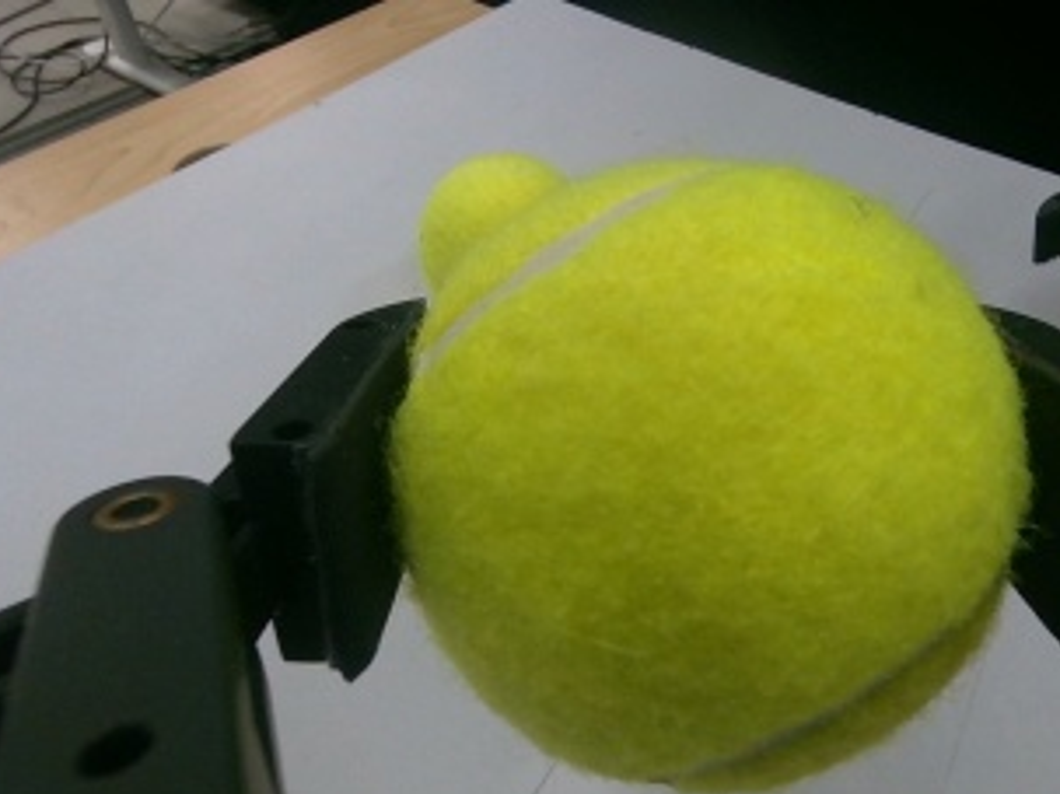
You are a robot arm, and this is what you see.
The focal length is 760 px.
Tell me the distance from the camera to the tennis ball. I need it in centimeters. 7 cm
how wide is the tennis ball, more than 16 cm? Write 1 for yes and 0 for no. 0
